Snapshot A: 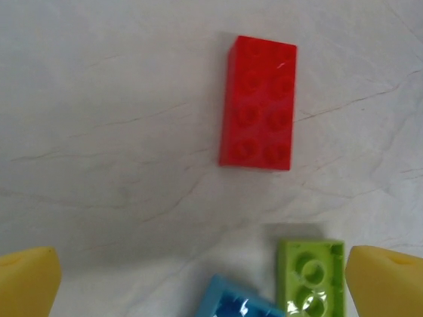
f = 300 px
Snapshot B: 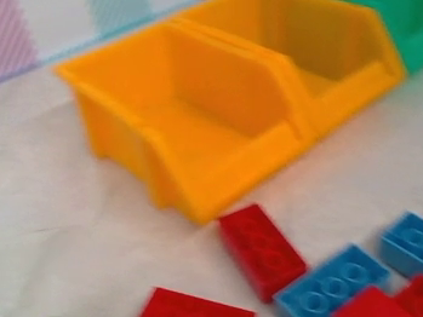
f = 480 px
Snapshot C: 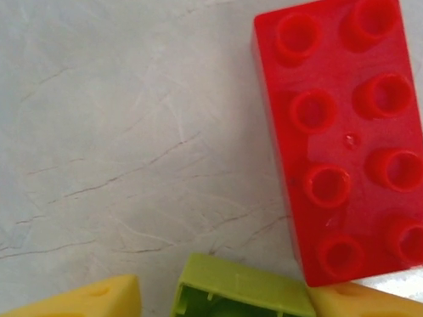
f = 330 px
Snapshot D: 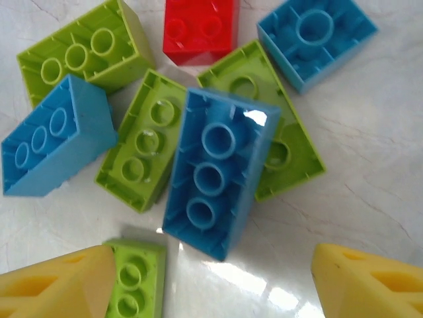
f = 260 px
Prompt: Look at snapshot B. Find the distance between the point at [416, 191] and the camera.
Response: Approximately 35.0 cm

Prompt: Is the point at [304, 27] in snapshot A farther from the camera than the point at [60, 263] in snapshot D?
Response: Yep

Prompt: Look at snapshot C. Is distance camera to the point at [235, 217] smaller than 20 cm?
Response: Yep

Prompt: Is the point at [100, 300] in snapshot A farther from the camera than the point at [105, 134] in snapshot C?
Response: Yep

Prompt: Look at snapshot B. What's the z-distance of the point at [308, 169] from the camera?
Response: Approximately 38.2 cm

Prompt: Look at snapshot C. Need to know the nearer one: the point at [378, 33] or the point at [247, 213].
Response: The point at [378, 33]

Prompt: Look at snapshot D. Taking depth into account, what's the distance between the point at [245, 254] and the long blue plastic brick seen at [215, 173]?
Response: Approximately 4.8 cm

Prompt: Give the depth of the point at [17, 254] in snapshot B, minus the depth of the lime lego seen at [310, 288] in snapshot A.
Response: 19.0 cm

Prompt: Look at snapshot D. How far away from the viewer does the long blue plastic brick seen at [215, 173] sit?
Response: Approximately 10.7 cm

